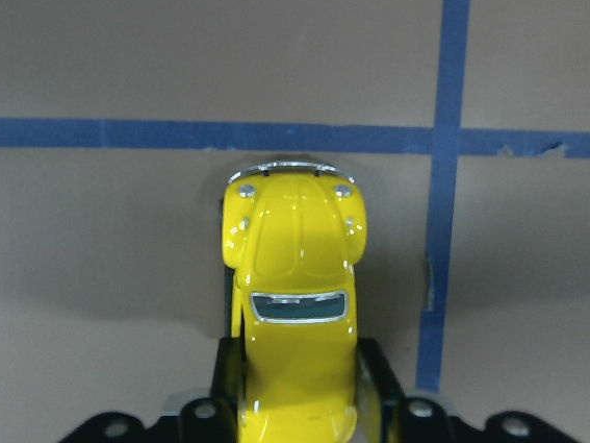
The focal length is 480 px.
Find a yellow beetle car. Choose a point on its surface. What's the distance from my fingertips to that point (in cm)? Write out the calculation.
Where the fingertips would meet: at (297, 368), depth ≈ 16.0 cm
Yellow beetle car: at (295, 223), depth ≈ 14.1 cm
Forward = object depth - fingertip depth = 14.1 - 16.0 = -1.9 cm
Right of the fingertips ≈ -0.2 cm
Down from the fingertips ≈ -4.9 cm
Total distance = √(forward² + right² + down²) = √((-1.9)² + (-0.2)² + (-4.9)²) = 5.3 cm
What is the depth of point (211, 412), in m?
0.111
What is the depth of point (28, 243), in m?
0.166
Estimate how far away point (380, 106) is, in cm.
16.9
